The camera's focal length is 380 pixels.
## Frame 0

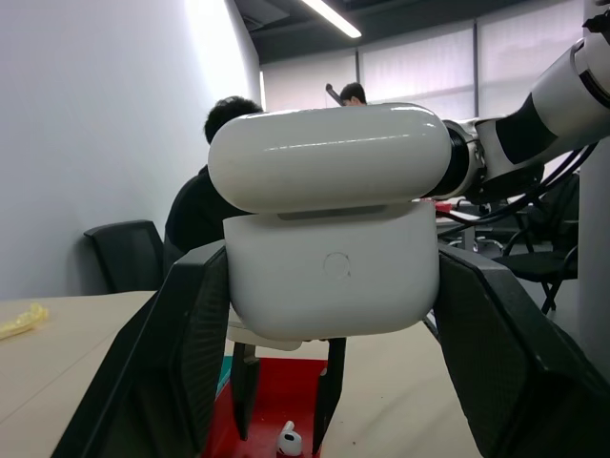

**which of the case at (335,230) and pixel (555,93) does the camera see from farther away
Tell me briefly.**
Pixel (555,93), by depth.

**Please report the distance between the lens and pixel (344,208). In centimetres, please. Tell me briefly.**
I'd say 8.5 centimeters.

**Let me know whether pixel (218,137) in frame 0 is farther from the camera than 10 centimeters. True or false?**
False.

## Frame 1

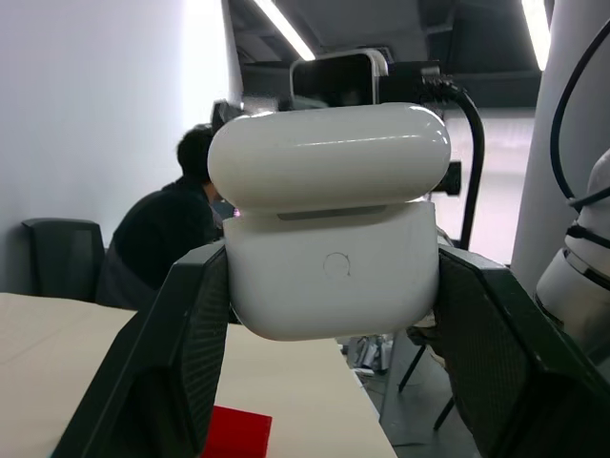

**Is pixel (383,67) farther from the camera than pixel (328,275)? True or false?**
True.

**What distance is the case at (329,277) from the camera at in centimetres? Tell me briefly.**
Somewhere near 8.7 centimeters.

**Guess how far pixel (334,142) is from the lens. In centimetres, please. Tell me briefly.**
It's 7.7 centimeters away.

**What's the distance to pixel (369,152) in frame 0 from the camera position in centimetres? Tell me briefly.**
7.6 centimeters.

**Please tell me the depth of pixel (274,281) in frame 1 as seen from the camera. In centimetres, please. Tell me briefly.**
Maybe 8.7 centimeters.

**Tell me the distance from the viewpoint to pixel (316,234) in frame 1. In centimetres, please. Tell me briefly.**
Its depth is about 8.7 centimeters.

